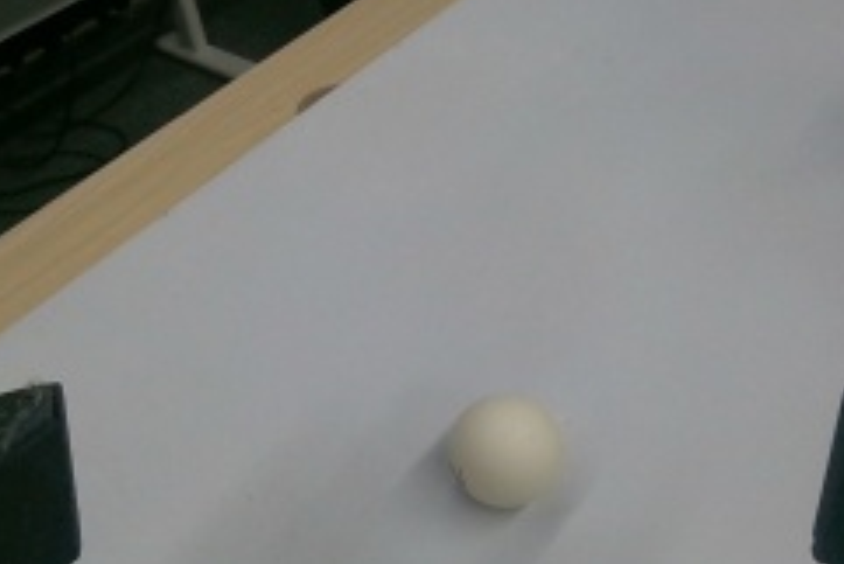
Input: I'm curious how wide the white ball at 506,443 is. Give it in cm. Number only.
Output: 4
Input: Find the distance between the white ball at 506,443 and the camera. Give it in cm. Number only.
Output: 26
